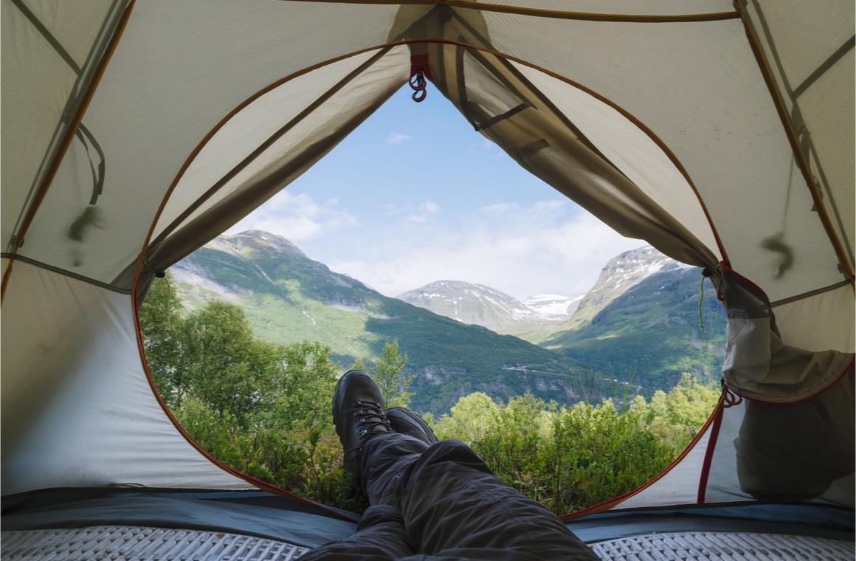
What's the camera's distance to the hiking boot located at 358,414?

Its depth is about 1464 millimeters.

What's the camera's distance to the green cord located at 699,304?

Its depth is about 1351 millimeters.

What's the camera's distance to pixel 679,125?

Its depth is about 1243 millimeters.

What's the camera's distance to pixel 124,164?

Its depth is about 1245 millimeters.

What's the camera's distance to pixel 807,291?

Its depth is about 1221 millimeters.

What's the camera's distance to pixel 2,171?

Its depth is about 1079 millimeters.

